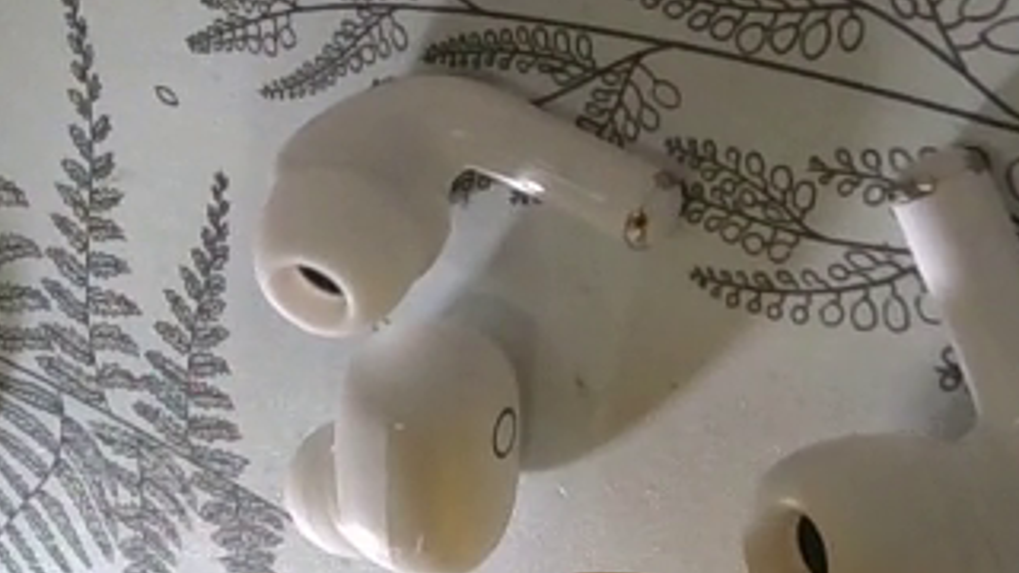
If the white earbud at (931, 549) were packed so it is in the same image column as the smooth rounded earbud at (399, 485), would that mean pushing it right? no
Starting above the white earbud at (931, 549), does the gripper need to move right in the image to reach the smooth rounded earbud at (399, 485)? no
